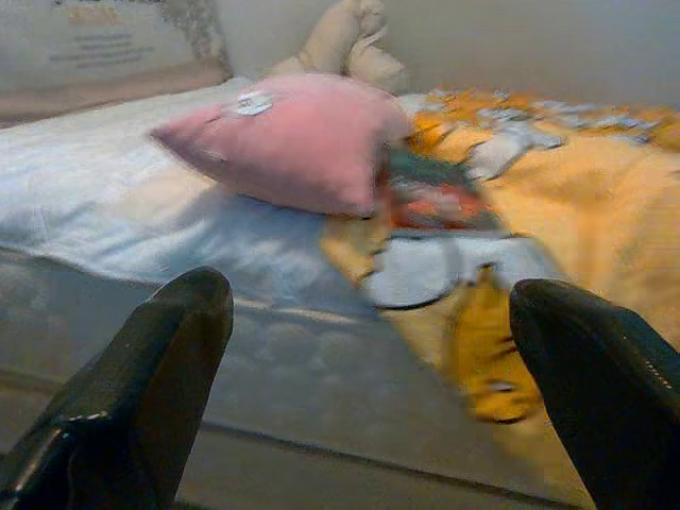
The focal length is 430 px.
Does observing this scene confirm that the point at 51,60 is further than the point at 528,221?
Yes

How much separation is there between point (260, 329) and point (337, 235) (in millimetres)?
155

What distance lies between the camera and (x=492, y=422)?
0.447m

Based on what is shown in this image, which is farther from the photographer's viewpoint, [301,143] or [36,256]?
[36,256]

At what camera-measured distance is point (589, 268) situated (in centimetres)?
44.7

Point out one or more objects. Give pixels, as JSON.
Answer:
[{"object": "beige soft toy", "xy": [340, 44]}]

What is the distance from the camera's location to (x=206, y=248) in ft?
1.745

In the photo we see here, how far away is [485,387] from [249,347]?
0.939ft

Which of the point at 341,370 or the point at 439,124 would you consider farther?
the point at 439,124

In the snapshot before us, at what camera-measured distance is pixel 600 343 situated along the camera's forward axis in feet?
0.232

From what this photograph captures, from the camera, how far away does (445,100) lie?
4.329 ft

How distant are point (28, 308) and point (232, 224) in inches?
13.58

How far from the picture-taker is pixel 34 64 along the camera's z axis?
97.0 centimetres

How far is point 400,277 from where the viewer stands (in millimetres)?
470

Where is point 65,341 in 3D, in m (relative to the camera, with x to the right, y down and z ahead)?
(-0.404, 0.133, 0.633)

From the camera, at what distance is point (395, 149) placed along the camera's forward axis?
0.635 meters

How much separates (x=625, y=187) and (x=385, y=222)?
271 mm

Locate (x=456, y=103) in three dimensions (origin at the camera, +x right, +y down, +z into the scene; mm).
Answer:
(339, -431, 1261)
